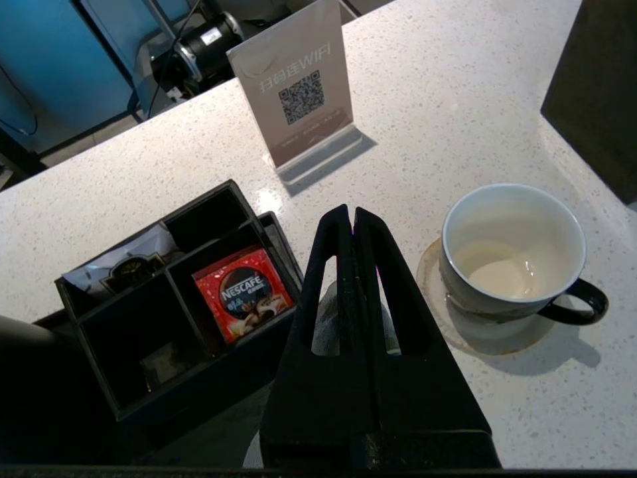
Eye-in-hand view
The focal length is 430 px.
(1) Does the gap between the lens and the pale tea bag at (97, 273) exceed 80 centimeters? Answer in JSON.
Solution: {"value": false}
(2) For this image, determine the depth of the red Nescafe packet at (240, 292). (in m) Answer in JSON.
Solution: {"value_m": 0.355}
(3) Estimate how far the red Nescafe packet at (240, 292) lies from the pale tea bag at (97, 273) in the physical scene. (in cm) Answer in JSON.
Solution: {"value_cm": 11.1}
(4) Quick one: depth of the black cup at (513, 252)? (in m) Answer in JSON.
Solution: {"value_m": 0.359}
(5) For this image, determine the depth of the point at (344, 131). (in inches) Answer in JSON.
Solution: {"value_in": 18.6}
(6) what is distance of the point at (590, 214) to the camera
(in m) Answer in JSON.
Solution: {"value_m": 0.393}
